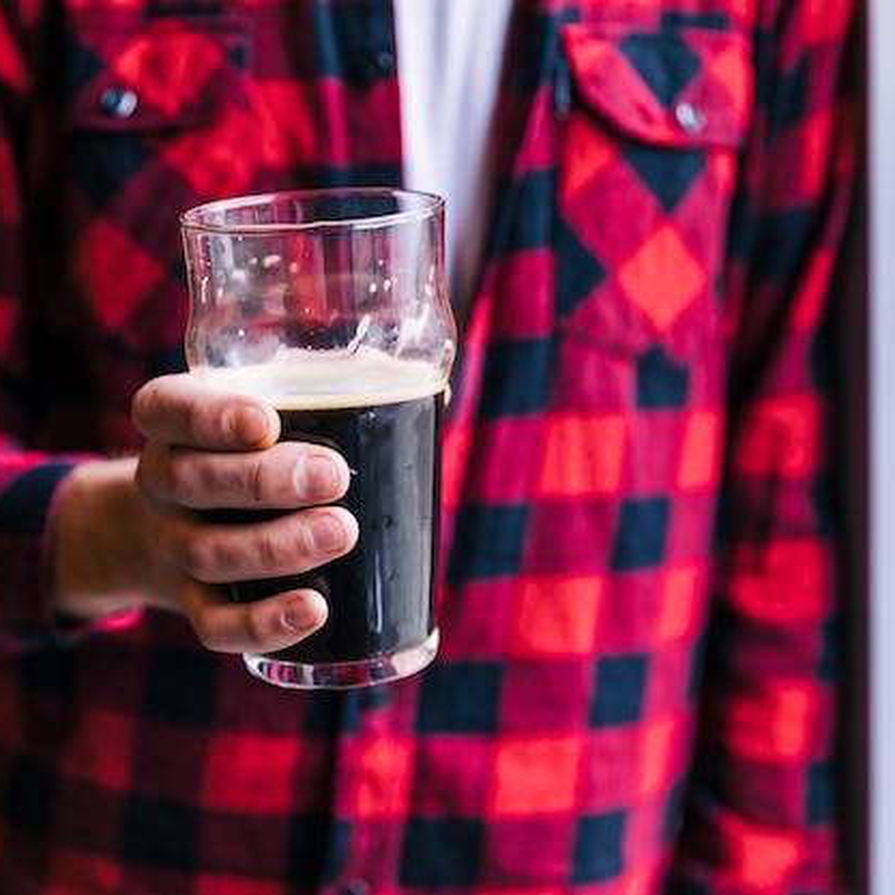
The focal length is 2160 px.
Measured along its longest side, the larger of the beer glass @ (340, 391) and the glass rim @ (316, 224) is the beer glass.
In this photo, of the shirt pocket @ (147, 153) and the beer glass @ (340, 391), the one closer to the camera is the beer glass.
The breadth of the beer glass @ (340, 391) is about 7.6 centimetres.
